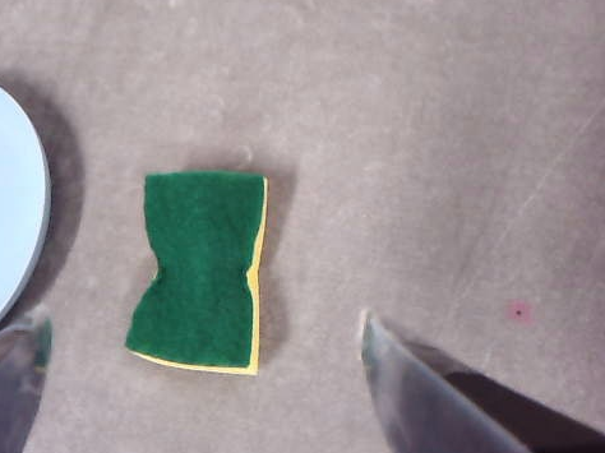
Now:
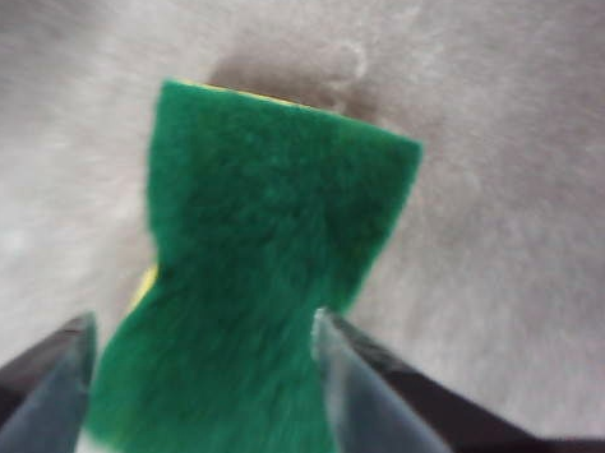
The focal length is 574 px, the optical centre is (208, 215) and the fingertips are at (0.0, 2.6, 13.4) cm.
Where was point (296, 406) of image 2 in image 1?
[226, 307]
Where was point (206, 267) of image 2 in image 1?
[175, 254]
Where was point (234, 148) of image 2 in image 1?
[179, 195]
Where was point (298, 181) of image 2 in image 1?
[209, 203]
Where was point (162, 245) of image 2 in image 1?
[157, 253]
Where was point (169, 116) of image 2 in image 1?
[150, 190]
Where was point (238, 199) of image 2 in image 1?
[183, 217]
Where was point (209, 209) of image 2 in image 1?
[173, 226]
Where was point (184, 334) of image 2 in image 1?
[168, 290]
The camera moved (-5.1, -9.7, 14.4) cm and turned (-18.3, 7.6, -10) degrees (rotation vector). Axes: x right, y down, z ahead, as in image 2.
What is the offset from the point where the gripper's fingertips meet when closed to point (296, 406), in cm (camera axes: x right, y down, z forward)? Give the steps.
Same point in image 1: (226, 307)
Lens distortion: small
Corrected for the turn = (226, 307) rotated by (18.3, -7.6, 10) degrees = (149, 118)
Disparity in y = 118 - 406 = -288 px
Pixels from centre = 118 - 215 = -97 px
Depth = (focal length × move down - pixels from centre × move ahead) / disparity = (574 × (-9.7) - (-97) × 14.4) / (-288) = (-5567.8 - (-1396.8)) / (-288) = -4171 / (-288) = 14.5 cm
Right of the camera = (x - centre x) × depth / focal length = (296 - 208) × 14.5 / 574 = 2.2 cm
Down from the camera = (y - centre y) × depth / focal length = (406 - 215) × 14.5 / 574 = 4.8 cm
Offset = (right, down, depth) - fingertips = (2.2, 4.8, 14.5) - (0.0, 2.6, 13.4) = (2.2, 2.2, 1.1) cm
Between the fingers? no
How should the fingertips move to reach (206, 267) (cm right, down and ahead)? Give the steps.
Same point in image 1: (175, 254)
Lens distortion: small
Corrected for the turn = (175, 254) rotated by (18.3, -7.6, 10) degrees = (105, 53)
Disparity in y = 53 - 267 = -214 px
Pixels from centre = 53 - 215 = -162 px
Depth = (focal length × move down - pixels from centre × move ahead) / disparity = (574 × (-9.7) - (-162) × 14.4) / (-214) = (-5567.8 - (-2332.8)) / (-214) = -3235 / (-214) = 15.1 cm
Right of the camera = (x - centre x) × depth / focal length = (206 - 208) × 15.1 / 574 = -0.1 cm
Down from the camera = (y - centre y) × depth / focal length = (267 - 215) × 15.1 / 574 = 1.4 cm
Offset = (right, down, depth) - fingertips = (-0.1, 1.4, 15.1) - (0.0, 2.6, 13.4) = (-0.1, -1.2, 1.7) cm
Between the fingers? no
